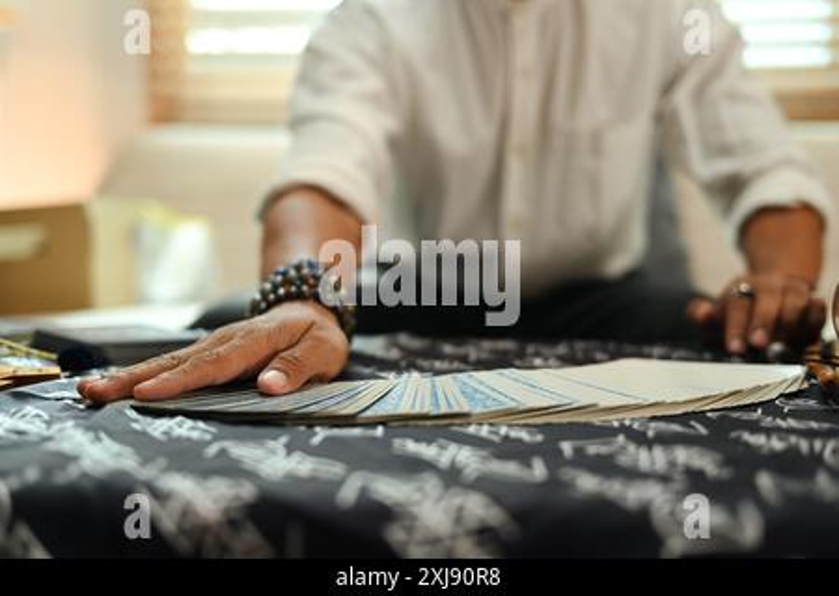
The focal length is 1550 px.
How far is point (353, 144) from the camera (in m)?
1.70
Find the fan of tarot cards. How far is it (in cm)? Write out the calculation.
Pixel: (508, 393)
Opposite edges: (133, 405), (804, 382)
Span in pixels = sqrt((804 - 133)^2 + (405 - 382)^2) = 671 px
Actual span ≈ 50.2 cm
Depth = focal length * actual span / span in pixels = 1550 * 50.2 / 671 = 116.0 cm
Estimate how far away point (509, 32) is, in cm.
186.7
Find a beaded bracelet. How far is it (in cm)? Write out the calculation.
Pixel: (301, 289)
Opposite edges: (263, 282), (355, 308)
Span in pixels = sqrt((355 - 263)^2 + (308 - 282)^2) = 96 px
Actual span ≈ 8.2 cm
Depth = focal length * actual span / span in pixels = 1550 * 8.2 / 96 = 132.4 cm
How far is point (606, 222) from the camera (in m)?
1.91
